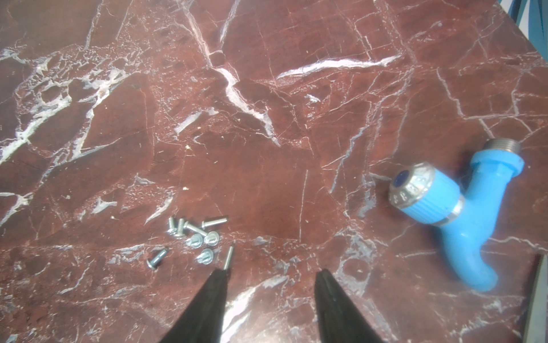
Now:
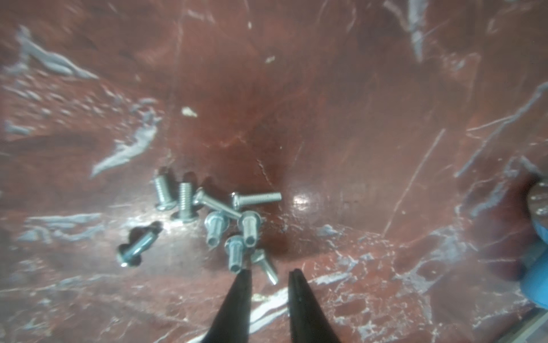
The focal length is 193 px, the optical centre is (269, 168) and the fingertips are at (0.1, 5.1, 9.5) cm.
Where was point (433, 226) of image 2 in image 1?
[335, 229]
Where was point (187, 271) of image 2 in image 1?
[180, 280]
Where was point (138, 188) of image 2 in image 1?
[162, 227]
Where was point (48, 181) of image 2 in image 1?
[128, 229]
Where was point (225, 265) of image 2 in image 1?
[201, 273]
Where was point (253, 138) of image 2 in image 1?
[211, 194]
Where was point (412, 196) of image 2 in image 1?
[307, 209]
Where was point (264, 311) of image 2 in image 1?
[230, 318]
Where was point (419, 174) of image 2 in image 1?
[305, 195]
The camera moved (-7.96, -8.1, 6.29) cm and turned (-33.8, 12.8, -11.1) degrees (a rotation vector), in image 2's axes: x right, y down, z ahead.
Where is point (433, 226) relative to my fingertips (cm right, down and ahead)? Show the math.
Same point in image 1: (335, 229)
Lens distortion: small
Without the rotation = (335, 229) rotated by (33.8, -12.8, 11.1) degrees = (287, 119)
Disparity in x = 287 - 433 = -146 px
Pixels from centre = 287 - 269 = 18 px
Depth = (focal length * move right - pixels from centre * move ahead) / disparity = (193 * (-7.96) - 18 * 6.29) / (-146) = (-1536.28 - 113.22) / (-146) = -1649.5 / (-146) = 11.3 cm
Right of the camera ≈ 9.6 cm
Down from the camera ≈ 3.2 cm
Offset = (right, down, depth) - fingertips = (9.6, 3.2, 11.3) - (0.1, 5.1, 9.5) = (9.5, -1.9, 1.8) cm
Would the fingertips close on that exact spot? no
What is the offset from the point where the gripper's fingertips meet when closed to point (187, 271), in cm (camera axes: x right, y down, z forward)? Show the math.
Same point in image 1: (180, 280)
Lens distortion: small
Without the rotation = (180, 280) rotated by (33.8, -12.8, 11.1) degrees = (126, 139)
Disparity in y = 139 - 271 = -132 px
Pixels from centre = 139 - 168 = -29 px
Depth = (focal length * move down - pixels from centre * move ahead) / disparity = (193 * (-8.1) - (-29) * 6.29) / (-132) = (-1563.3 - (-182.41)) / (-132) = -1380.89 / (-132) = 10.5 cm
Right of the camera ≈ -4.5 cm
Down from the camera ≈ 5.2 cm
Offset = (right, down, depth) - fingertips = (-4.5, 5.2, 10.5) - (0.1, 5.1, 9.5) = (-4.6, 0.1, 1.0) cm
Would the fingertips close on that exact spot? maybe
